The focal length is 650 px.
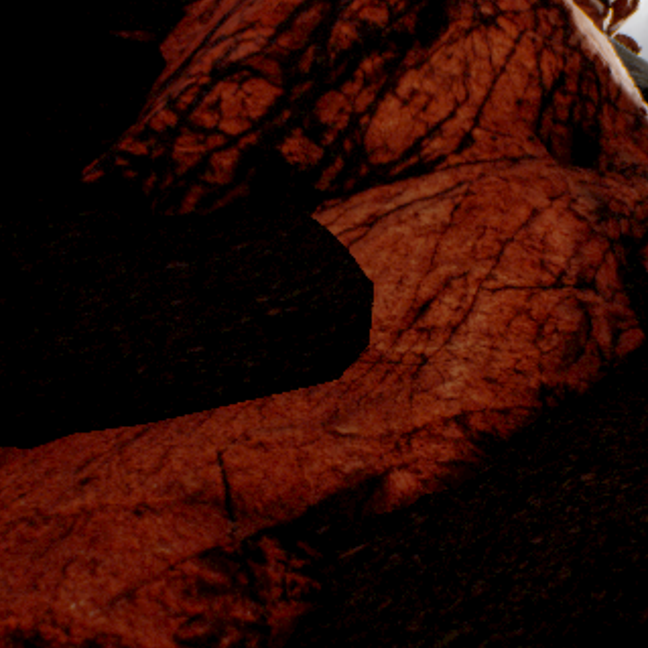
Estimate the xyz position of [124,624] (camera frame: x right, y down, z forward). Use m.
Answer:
(-1.07, 1.66, 3.58)

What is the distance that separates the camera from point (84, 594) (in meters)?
3.70

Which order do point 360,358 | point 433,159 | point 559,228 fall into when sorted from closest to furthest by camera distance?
1. point 360,358
2. point 559,228
3. point 433,159

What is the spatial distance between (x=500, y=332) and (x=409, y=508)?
1.49 meters

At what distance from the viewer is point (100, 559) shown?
383 cm

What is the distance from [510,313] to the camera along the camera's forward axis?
4.77 m

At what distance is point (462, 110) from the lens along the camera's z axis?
6.46m

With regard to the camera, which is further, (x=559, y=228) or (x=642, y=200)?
(x=642, y=200)

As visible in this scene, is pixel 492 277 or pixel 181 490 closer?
pixel 181 490

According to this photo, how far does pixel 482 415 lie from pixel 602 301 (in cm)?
149

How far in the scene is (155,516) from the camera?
400 cm

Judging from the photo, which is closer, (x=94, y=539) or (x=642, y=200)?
(x=94, y=539)

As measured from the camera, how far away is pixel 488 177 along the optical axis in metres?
5.94

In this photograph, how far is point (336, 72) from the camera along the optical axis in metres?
6.80

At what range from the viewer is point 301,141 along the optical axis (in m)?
6.52

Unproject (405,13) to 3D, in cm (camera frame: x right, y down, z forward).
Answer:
(87, -303, 688)

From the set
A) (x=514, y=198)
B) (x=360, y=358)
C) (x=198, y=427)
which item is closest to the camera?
(x=198, y=427)

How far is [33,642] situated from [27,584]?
14.6 inches

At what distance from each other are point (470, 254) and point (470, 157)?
1.29 m

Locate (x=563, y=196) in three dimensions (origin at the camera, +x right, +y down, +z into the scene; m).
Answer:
(2.13, -1.11, 5.66)

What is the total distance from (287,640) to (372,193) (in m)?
4.01

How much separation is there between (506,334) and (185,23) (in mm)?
7091

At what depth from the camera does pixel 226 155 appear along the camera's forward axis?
654 centimetres
